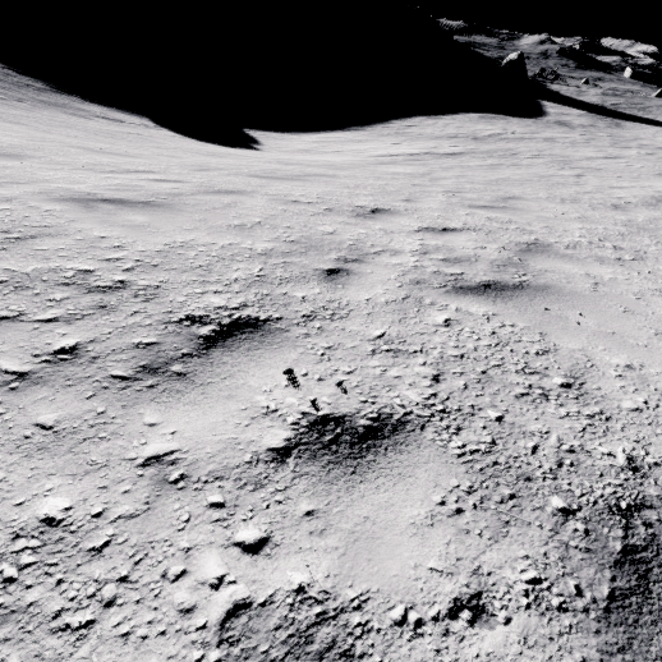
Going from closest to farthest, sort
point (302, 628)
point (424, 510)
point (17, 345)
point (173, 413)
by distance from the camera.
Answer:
1. point (302, 628)
2. point (424, 510)
3. point (173, 413)
4. point (17, 345)

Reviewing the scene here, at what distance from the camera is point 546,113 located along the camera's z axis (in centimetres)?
4871

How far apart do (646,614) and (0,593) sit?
1.92 m

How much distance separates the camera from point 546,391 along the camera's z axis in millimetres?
2272

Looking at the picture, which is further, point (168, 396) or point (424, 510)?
point (168, 396)

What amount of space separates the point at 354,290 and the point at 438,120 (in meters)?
36.8

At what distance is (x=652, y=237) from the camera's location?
611cm

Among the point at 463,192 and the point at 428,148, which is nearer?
the point at 463,192

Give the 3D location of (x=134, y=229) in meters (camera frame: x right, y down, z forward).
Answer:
(-1.83, -0.95, 3.84)

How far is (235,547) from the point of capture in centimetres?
130

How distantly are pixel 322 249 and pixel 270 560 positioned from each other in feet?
10.5

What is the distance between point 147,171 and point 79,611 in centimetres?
730

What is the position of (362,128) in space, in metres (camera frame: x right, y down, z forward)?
(2.32, -14.93, 30.55)

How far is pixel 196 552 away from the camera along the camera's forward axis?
1.27 m

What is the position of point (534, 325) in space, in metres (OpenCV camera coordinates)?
(1.49, -0.04, 3.00)

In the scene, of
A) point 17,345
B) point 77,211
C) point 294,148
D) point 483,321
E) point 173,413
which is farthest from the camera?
point 294,148

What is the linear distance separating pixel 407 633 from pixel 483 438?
95 cm

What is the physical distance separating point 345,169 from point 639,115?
180ft

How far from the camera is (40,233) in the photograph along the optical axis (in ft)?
11.3

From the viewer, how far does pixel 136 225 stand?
394cm

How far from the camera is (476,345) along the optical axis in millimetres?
2631

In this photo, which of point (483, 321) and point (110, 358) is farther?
point (483, 321)

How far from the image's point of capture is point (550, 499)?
162 cm
